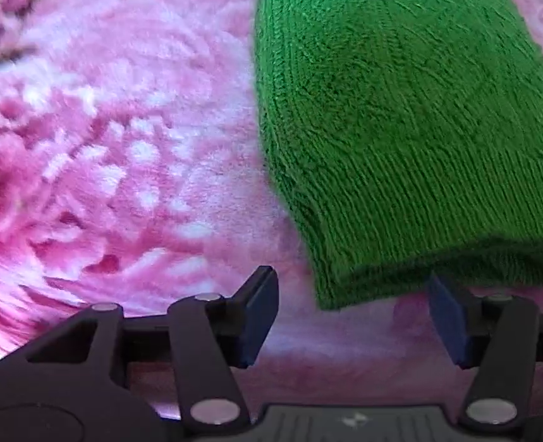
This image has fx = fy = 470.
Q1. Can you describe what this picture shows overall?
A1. A green knitted item with a ribbed edge lies on a soft pink fabric with a mottled pattern. The dark jaws of a gripper reach in from the bottom of the picture.

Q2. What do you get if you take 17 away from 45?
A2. Taking 17 away from 45 leaves 28.

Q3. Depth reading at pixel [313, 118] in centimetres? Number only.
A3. 25.3

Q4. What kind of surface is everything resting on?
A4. It is a soft, plush-looking pink fabric, possibly a blanket, with lighter and darker patches.

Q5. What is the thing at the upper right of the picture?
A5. It is a green knitted item, perhaps a sweater or other garment, with a ribbed edge.

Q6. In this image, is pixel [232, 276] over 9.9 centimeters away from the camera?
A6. Yes.

